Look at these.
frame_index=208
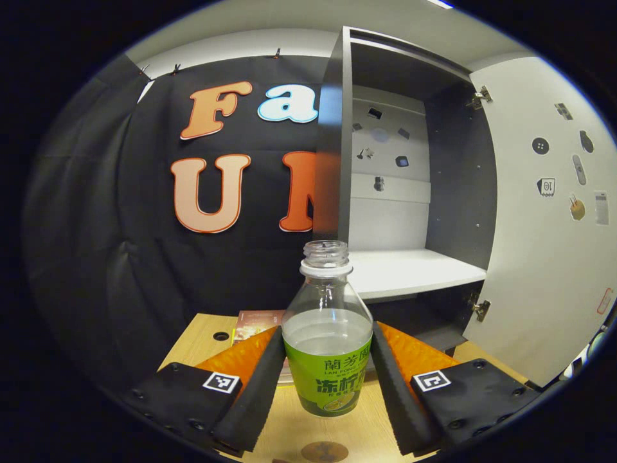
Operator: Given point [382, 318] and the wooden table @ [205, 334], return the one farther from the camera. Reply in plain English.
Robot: I think the wooden table @ [205, 334].
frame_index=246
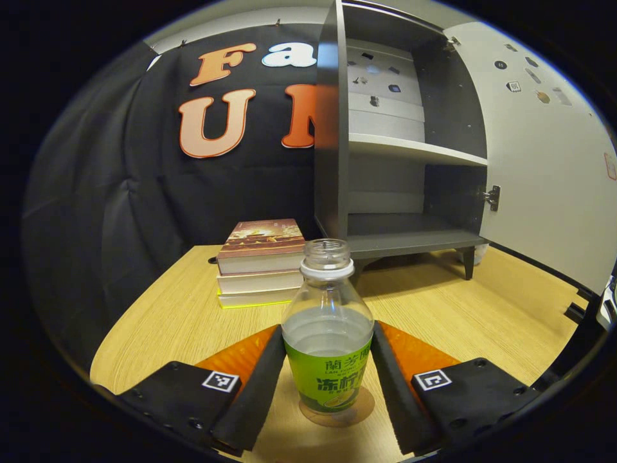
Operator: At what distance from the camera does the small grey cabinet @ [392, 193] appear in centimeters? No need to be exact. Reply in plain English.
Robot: Around 57 cm.
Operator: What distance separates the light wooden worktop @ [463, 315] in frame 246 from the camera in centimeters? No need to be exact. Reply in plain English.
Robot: It's about 28 cm away.
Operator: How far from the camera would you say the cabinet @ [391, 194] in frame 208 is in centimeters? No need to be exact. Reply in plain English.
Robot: It's 55 cm away.
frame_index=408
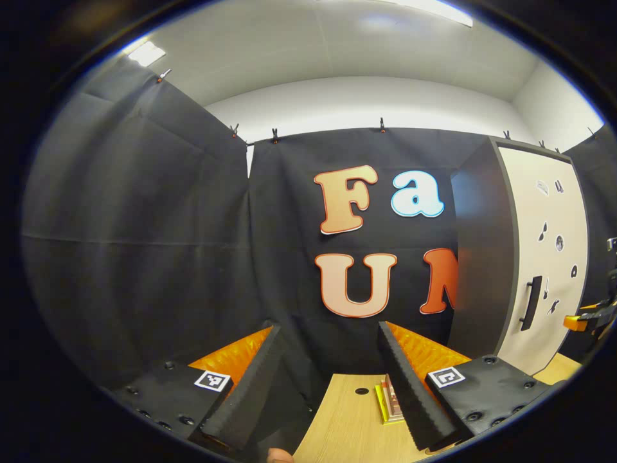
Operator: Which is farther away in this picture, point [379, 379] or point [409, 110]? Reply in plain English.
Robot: Point [409, 110].
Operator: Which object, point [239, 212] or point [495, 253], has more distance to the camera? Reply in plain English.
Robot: Point [239, 212] is the more distant one.
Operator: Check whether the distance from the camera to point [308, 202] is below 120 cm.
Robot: yes
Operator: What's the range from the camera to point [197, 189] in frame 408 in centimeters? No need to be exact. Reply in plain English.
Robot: Approximately 63 cm.
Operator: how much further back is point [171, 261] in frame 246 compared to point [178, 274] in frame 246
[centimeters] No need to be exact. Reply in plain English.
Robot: Point [171, 261] in frame 246 is farther by 29 cm.
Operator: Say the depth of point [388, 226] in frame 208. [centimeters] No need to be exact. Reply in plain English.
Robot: The camera is 56 cm from point [388, 226] in frame 208.
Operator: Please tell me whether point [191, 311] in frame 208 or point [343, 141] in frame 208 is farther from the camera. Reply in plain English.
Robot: Point [191, 311] in frame 208 is the farther one.
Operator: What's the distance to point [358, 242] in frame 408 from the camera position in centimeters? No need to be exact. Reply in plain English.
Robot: Around 84 cm.
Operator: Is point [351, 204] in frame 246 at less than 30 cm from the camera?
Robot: no
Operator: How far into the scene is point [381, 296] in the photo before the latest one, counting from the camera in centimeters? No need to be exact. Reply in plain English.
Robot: 39 cm.
